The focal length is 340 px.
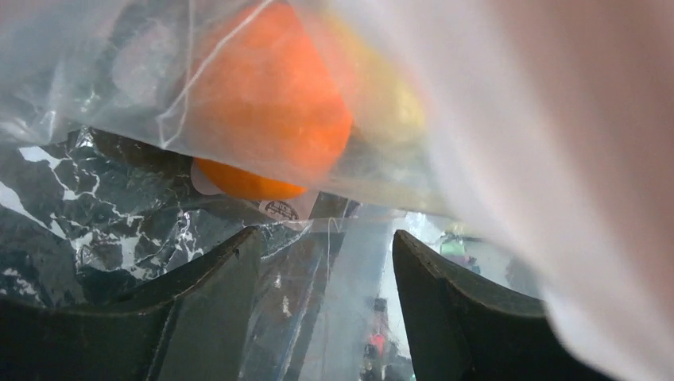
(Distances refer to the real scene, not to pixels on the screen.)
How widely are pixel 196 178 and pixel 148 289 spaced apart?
0.10 m

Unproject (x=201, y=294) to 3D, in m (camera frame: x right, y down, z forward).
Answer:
(-0.031, 0.024, 0.083)

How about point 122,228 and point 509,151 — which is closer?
point 122,228

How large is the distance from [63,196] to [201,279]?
64mm

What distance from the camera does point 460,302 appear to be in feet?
0.24

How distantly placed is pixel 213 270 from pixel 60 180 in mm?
63

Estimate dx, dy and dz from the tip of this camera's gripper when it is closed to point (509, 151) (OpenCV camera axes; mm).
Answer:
(83, -37, 5)

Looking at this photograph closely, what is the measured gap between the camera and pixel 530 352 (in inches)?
2.00

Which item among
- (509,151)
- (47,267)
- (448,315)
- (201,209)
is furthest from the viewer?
(201,209)

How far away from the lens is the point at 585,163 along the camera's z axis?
0.14 m

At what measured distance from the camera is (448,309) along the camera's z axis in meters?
0.08

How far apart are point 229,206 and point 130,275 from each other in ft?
0.23

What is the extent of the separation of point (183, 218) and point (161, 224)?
1.4cm

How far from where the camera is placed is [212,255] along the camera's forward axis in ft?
0.35

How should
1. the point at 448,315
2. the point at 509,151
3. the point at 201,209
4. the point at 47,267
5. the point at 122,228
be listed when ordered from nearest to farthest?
1. the point at 448,315
2. the point at 47,267
3. the point at 122,228
4. the point at 509,151
5. the point at 201,209

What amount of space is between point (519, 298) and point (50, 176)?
0.453ft

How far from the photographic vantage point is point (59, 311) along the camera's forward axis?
0.04 meters

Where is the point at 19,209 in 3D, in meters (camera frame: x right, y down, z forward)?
(-0.092, 0.005, 0.100)

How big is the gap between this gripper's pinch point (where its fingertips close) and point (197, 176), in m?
0.07

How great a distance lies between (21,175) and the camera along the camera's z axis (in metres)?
0.10

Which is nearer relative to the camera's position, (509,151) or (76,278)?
(76,278)

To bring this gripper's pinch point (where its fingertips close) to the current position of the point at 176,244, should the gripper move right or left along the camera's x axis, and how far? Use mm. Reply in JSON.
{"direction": "left", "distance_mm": 72}

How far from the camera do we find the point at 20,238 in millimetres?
101

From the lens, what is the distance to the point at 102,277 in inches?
5.02

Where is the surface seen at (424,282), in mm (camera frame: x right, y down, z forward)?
(27, 26, 99)

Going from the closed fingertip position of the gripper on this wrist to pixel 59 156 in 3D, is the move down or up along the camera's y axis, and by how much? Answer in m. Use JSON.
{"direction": "up", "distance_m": 0.030}

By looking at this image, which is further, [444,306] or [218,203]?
[218,203]
